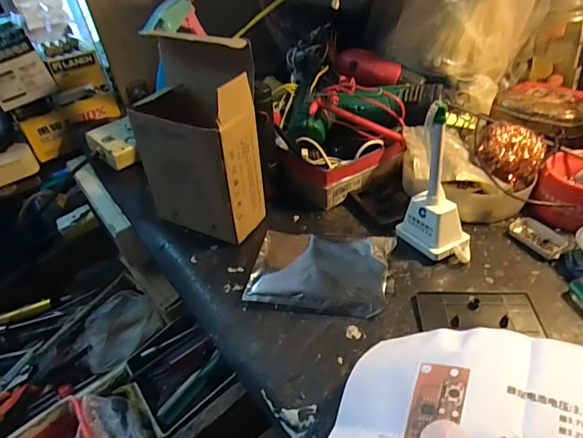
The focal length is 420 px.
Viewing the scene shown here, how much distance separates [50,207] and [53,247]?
0.066 meters

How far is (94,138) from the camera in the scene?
0.564 metres

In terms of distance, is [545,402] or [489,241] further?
[489,241]

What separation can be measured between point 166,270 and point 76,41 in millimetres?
472

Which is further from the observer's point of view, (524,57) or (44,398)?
(524,57)

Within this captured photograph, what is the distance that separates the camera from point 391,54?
546 millimetres

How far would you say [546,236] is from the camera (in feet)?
1.331

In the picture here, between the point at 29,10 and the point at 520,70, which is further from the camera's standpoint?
the point at 29,10

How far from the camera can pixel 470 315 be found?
0.341 metres

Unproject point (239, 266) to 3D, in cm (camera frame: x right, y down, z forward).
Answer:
(-5.2, 4.8, 41.7)

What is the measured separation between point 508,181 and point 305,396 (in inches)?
12.12

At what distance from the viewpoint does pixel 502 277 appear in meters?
0.377

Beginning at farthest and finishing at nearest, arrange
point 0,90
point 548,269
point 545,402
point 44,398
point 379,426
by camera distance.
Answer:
point 0,90 → point 44,398 → point 548,269 → point 379,426 → point 545,402

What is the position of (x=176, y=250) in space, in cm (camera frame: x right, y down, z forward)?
(-12.3, 3.4, 44.6)

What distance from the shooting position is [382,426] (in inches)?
9.45

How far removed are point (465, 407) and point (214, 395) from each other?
251mm

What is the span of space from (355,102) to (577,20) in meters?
0.308

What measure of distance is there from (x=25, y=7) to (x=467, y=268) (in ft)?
8.161

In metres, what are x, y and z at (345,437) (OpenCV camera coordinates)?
(0.032, 0.130, 0.249)

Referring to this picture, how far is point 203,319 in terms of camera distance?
379 millimetres

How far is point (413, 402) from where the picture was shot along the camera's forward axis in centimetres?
23.8

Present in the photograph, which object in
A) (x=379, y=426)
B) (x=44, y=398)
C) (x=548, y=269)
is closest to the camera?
(x=379, y=426)

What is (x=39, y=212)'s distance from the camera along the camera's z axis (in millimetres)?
569
